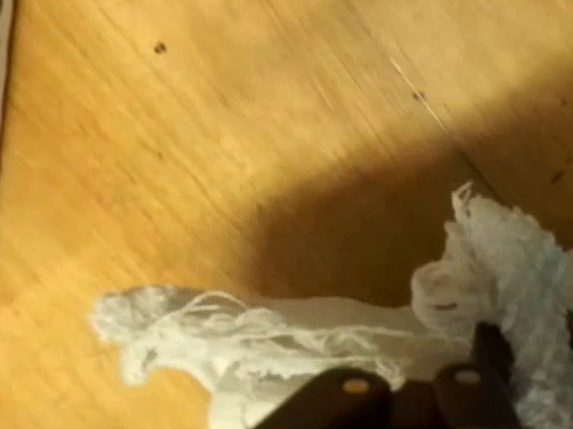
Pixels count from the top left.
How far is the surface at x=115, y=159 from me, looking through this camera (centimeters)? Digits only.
35

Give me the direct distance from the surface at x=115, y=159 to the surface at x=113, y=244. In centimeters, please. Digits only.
4

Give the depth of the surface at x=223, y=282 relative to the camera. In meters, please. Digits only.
0.35

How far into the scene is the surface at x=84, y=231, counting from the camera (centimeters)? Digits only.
37

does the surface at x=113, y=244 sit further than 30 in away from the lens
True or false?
false

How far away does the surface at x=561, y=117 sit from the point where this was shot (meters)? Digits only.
0.28

